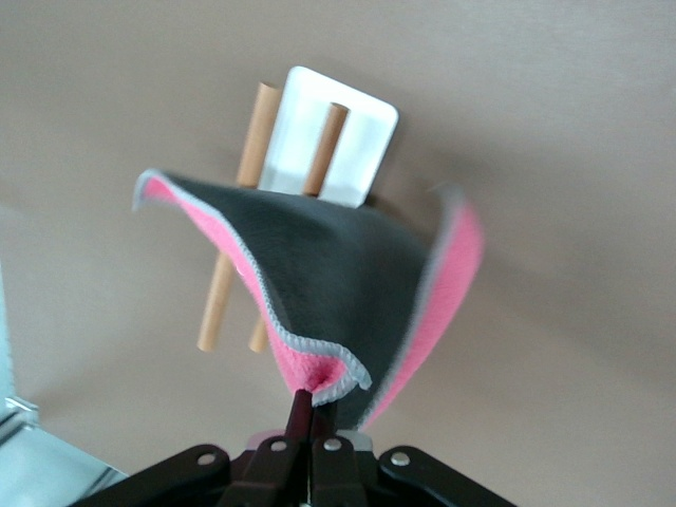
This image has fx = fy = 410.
Pixel <651, 235> has a depth from the camera of 13.8 inches.
Measured from the camera, the cloth near <349, 275> is 7.7 inches away.
Measured in 3D, the distance from the cloth near <349, 275> to pixel <639, 432> is 17.2 inches.
The distance separating pixel <651, 235> and pixel <470, 25> is roughly 9.2 inches.
The distance between the lens and pixel <470, 25> is 12.6 inches.
